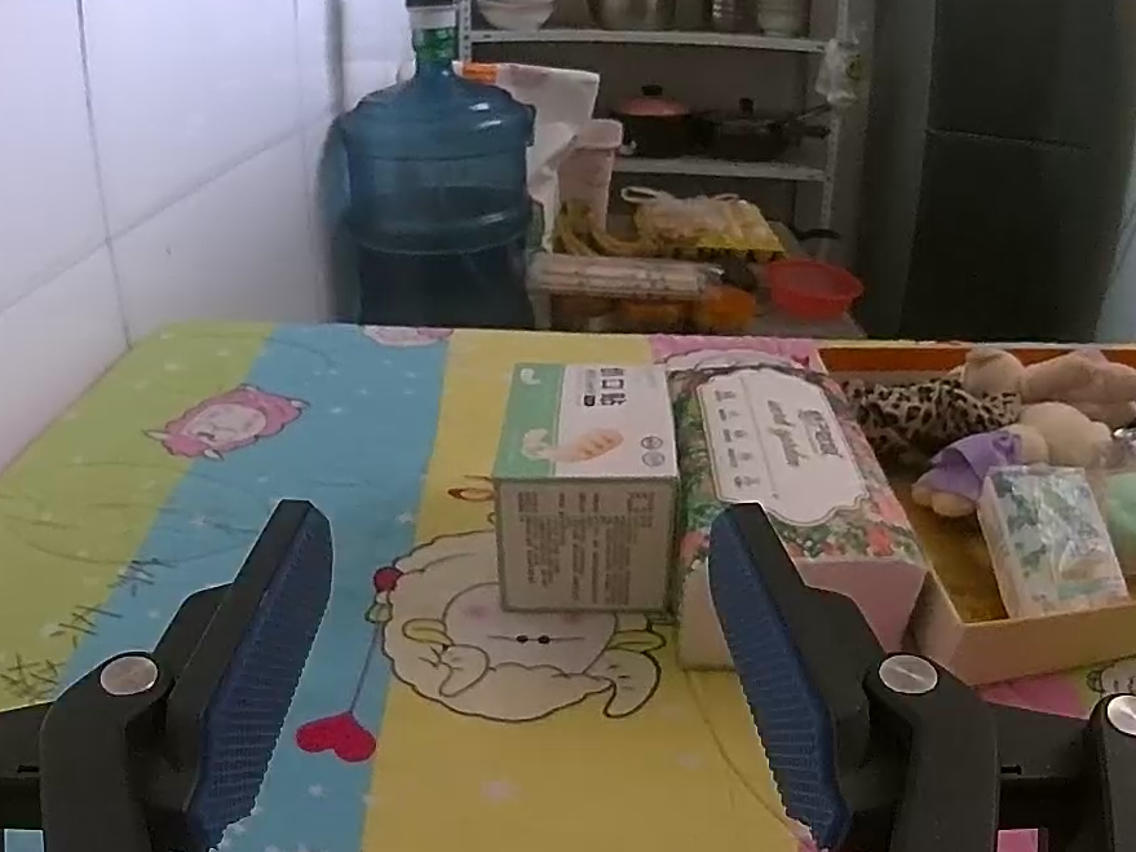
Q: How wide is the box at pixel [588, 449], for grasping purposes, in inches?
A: Somewhere near 2.5 in.
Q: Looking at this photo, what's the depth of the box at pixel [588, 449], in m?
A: It's 0.280 m away.
